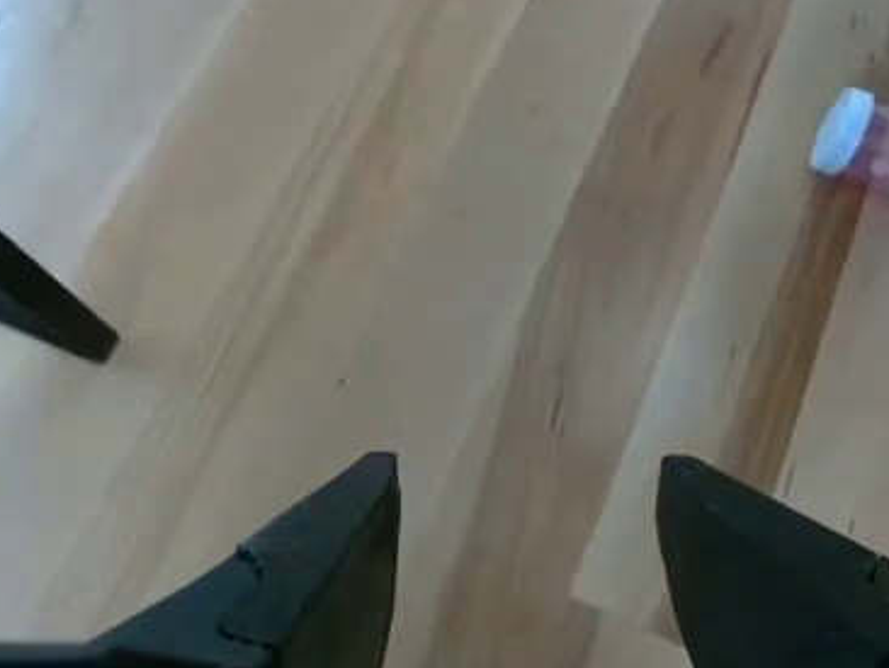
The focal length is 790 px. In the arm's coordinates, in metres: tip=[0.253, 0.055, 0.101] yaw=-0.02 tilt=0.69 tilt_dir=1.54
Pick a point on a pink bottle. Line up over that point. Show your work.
Pink bottle: pixel (885, 146)
Where the gripper would land: (506, 565)
Error right in the image ≈ 0.127 m
Error up in the image ≈ 0.134 m
Image right, in the arm's axes = (cos(yaw), sin(yaw)) = (cos(-0.02), sin(-0.02)) = (1.000, -0.020)
Image up, in the arm's axes = (-sin(yaw), cos(yaw)) = (0.020, 1.000)
Move = error right × image right + error up × image up = 0.127 × (1.000, -0.020) + 0.134 × (0.020, 1.000) = (0.130, 0.131) m
Goal = tip + move = (0.253, 0.055) + (0.130, 0.131) = (0.383, 0.186) m
Distance to move = √(0.130² + 0.131²) = 0.185 m
Lined up already (within 0.02 m)? 0.185 ≥ 0.02, so no
